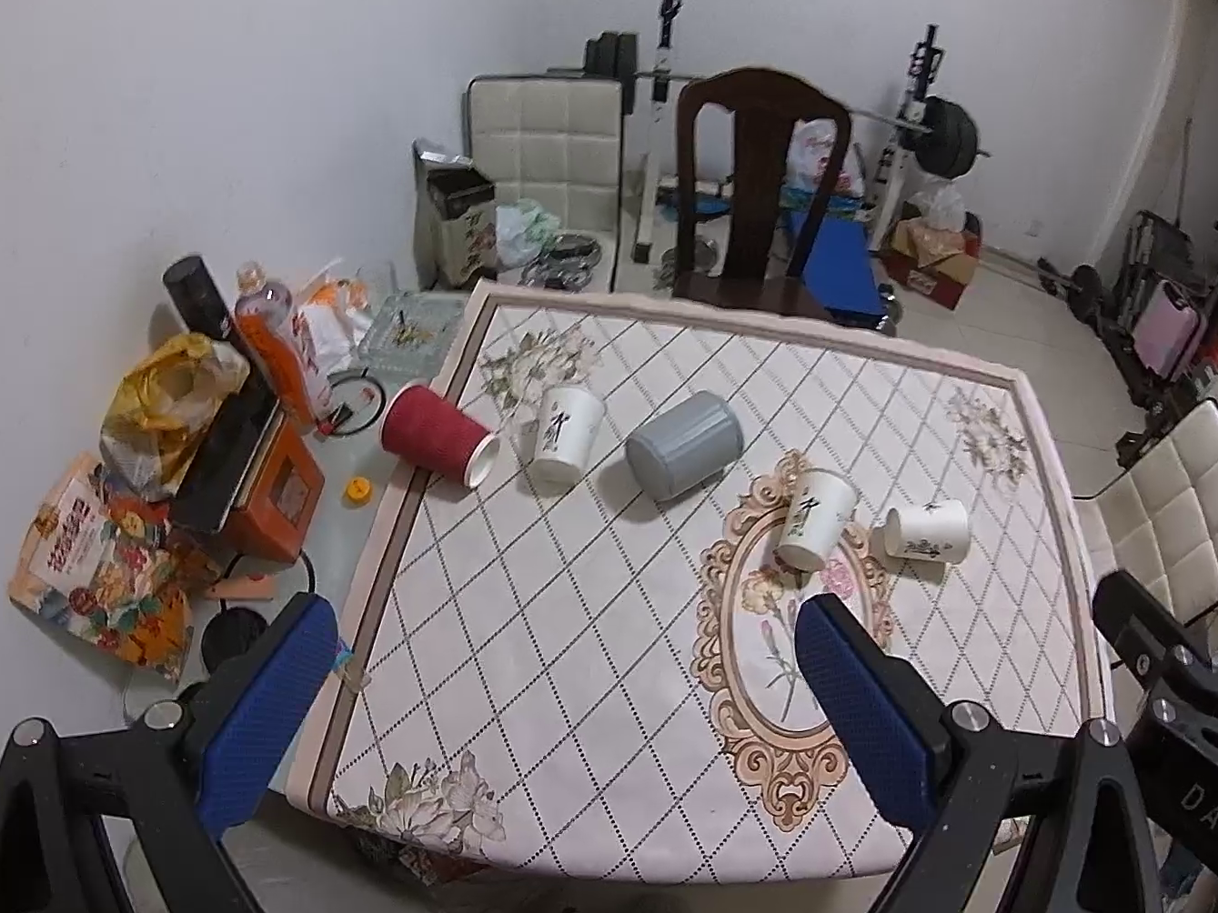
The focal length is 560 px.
the small white cup near (569, 413) max extent: 0.103 metres.
straight-line distance the white paper cup near (822, 504) to the grey cup near (696, 437): 0.145 metres.
the grey cup near (696, 437) depth value: 0.543 metres.
gripper opening for the small white cup near (569, 413): 0.058 metres.
distance camera to the small white cup near (569, 413): 0.581 metres.
